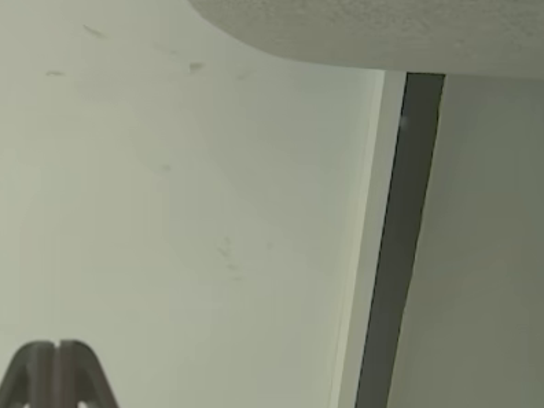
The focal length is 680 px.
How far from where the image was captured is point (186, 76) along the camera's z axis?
2.104 feet

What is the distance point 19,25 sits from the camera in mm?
574

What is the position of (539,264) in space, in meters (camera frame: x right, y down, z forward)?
(0.220, 0.055, 0.654)

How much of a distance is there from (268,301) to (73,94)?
0.291m

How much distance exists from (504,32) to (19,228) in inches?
18.26

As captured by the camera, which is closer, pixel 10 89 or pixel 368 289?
pixel 10 89

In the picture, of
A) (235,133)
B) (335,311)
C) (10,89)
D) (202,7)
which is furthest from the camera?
(335,311)

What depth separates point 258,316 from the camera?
2.400ft

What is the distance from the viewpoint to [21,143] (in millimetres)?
596

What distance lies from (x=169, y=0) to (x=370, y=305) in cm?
37.1

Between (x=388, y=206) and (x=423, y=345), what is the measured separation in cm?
16.2

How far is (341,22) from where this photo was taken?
1.115 feet

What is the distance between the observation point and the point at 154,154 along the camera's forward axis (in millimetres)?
646

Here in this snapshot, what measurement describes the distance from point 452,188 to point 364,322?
0.156 m

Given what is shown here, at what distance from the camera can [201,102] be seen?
0.652 m

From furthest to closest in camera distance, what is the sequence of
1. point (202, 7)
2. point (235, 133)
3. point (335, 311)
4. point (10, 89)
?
point (335, 311)
point (235, 133)
point (10, 89)
point (202, 7)

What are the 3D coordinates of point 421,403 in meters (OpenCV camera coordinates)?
(0.163, 0.219, 0.790)

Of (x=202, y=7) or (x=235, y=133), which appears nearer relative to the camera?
(x=202, y=7)

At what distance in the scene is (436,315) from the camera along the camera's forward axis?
76.8 centimetres

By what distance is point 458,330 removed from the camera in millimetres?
739

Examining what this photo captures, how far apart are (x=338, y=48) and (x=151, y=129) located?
0.286 meters

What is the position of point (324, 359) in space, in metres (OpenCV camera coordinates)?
(0.059, 0.170, 0.778)

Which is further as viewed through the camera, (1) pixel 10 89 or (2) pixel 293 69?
(2) pixel 293 69
